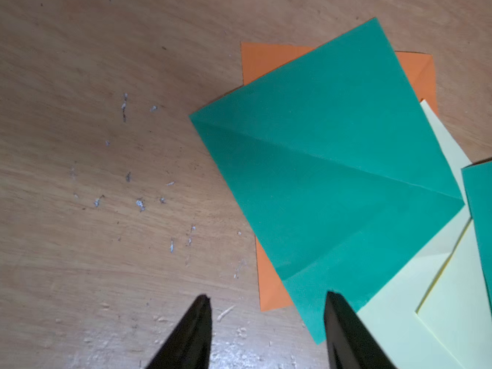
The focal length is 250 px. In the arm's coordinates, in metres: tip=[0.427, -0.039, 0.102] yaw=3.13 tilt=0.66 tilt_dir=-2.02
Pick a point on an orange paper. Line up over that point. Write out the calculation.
Orange paper: at (261, 57)
Spot straight below the gripper: (226, 254)
Offset right in the image ≈ 0.024 m
Offset up in the image ≈ 0.141 m
Image right, in the arm's axes = (cos(yaw), sin(yaw)) = (cos(3.13), sin(3.13)) = (-1.000, 0.012)
Image up, in the arm's axes = (-sin(yaw), cos(yaw)) = (-0.012, -1.000)
Move = offset right × image right + offset up × image up = 0.024 × (-1.000, 0.012) + 0.141 × (-0.012, -1.000) = (-0.026, -0.141) m
New position = tip + move = (0.427, -0.039) + (-0.026, -0.141) = (0.401, -0.180) m
Length of the move = √((-0.026)² + (-0.141)²) = 0.143 m
Lined up before moving (within 0.02 m)? 0.143 ≥ 0.02, so no
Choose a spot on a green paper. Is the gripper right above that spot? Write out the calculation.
Green paper: at (320, 141)
Spot straight below the gripper: (226, 254)
Offset right in the image ≈ 0.076 m
Offset up in the image ≈ 0.081 m
Image right, in the arm's axes = (cos(yaw), sin(yaw)) = (cos(3.13), sin(3.13)) = (-1.000, 0.012)
Image up, in the arm's axes = (-sin(yaw), cos(yaw)) = (-0.012, -1.000)
Move = offset right × image right + offset up × image up = 0.076 × (-1.000, 0.012) + 0.081 × (-0.012, -1.000) = (-0.077, -0.080) m
New position = tip + move = (0.427, -0.039) + (-0.077, -0.080) = (0.350, -0.119) m
Length of the move = √((-0.077)² + (-0.080)²) = 0.111 m
Lined up (within 0.02 m)? 0.111 ≥ 0.02, so no
